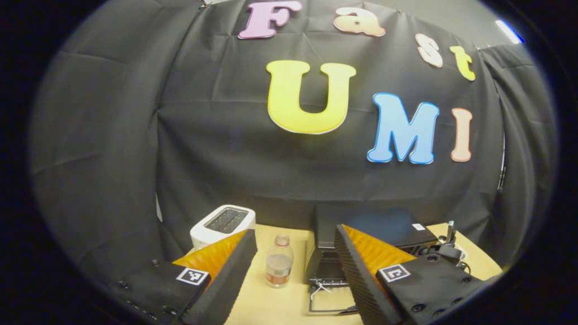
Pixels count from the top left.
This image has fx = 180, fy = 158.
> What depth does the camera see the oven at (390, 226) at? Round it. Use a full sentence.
Seen from the camera, the oven at (390, 226) lies at a depth of 16 in.
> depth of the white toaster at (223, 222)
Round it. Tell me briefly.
The depth of the white toaster at (223, 222) is 18 in.
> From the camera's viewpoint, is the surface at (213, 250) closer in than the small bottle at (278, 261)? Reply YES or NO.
YES
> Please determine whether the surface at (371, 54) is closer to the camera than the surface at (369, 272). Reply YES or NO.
NO
